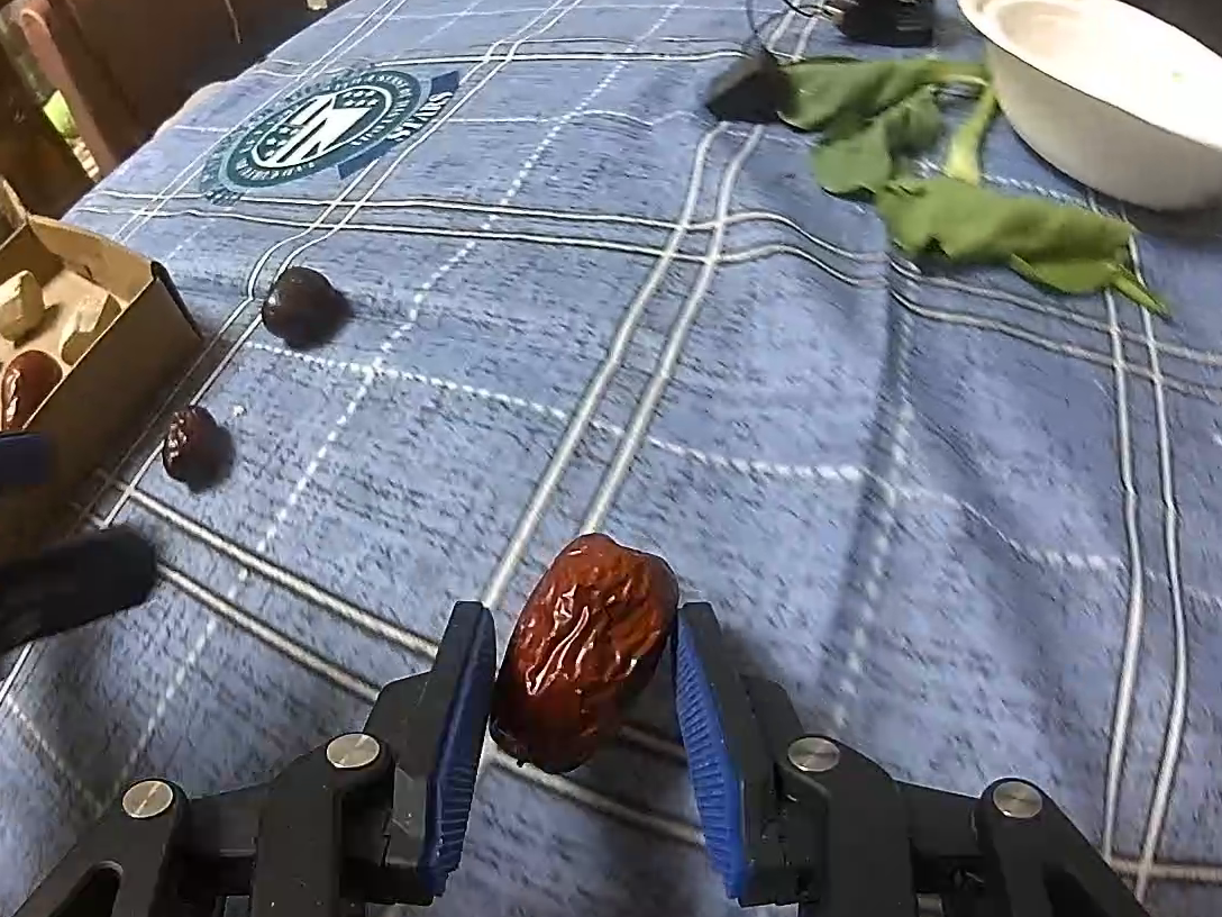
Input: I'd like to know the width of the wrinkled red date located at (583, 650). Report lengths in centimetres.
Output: Just about 2.5 centimetres.
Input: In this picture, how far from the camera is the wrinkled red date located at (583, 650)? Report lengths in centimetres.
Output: I'd say 10.9 centimetres.
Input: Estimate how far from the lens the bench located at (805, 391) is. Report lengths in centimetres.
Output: About 16.9 centimetres.
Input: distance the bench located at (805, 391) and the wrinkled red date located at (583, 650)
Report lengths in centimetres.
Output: Roughly 9.6 centimetres.
